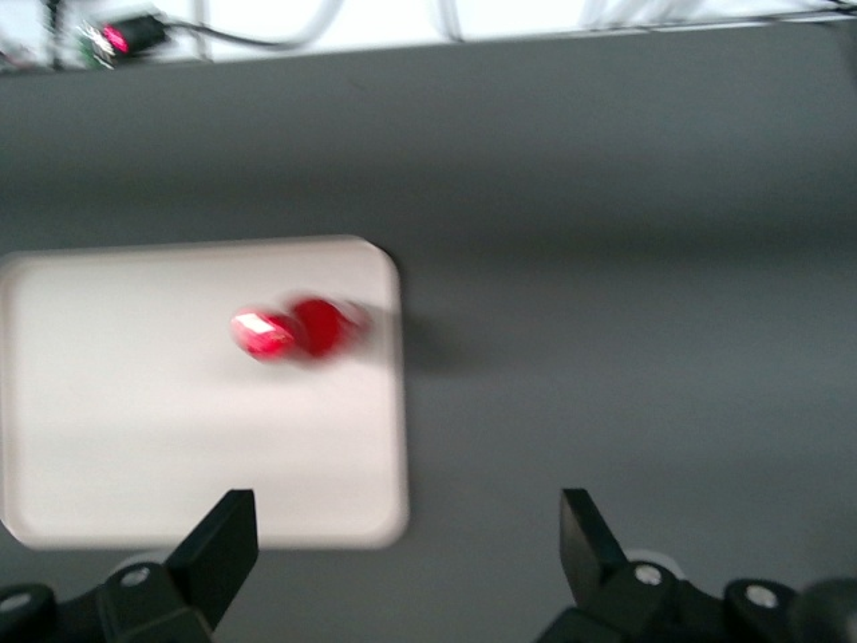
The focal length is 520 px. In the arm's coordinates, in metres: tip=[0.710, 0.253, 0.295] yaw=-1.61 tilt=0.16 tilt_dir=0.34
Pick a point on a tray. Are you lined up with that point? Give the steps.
Tray: at (149, 417)
Going straight down, the gripper lands at: (446, 387)
Gap right in the image ≈ -0.274 m
Gap up in the image ≈ -0.025 m
Image right, in the arm's axes = (cos(yaw), sin(yaw)) = (cos(-1.61), sin(-1.61)) = (-0.039, -0.999)
Image up, in the arm's axes = (-sin(yaw), cos(yaw)) = (0.999, -0.039)
Move = gap right * image right + gap up * image up = -0.274 * (-0.039, -0.999) + (-0.025) * (0.999, -0.039) = (-0.014, 0.275) m
Target = tip + move = (0.710, 0.253) + (-0.014, 0.275) = (0.696, 0.528) m
Distance to move = sqrt((-0.014)^2 + 0.275^2) = 0.275 m
Lined up (within 0.02 m)? 0.275 >= 0.02, so no
